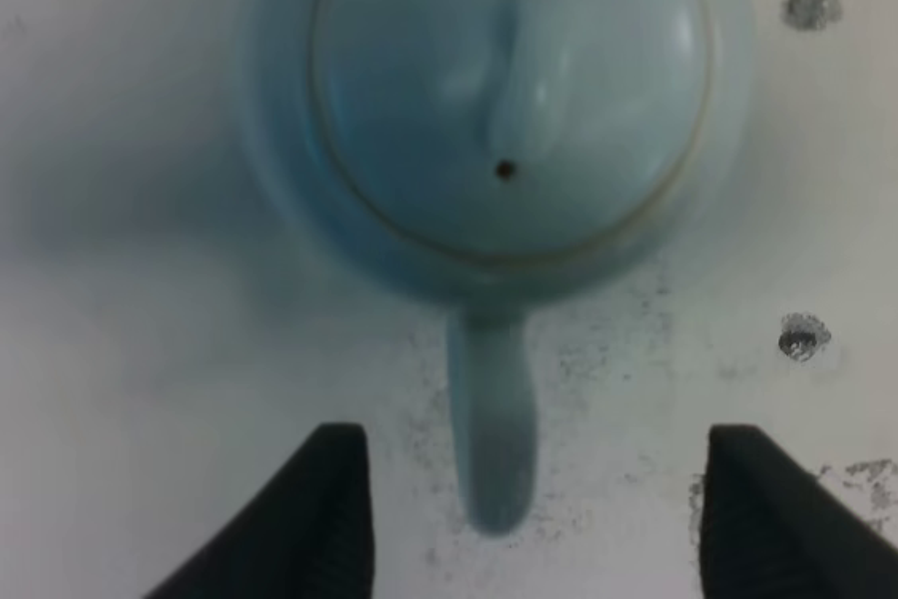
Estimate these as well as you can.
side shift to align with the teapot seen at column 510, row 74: left: 0.004 metres
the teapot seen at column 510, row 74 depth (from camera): 0.106 metres
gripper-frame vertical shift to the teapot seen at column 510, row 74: up: 0.050 metres
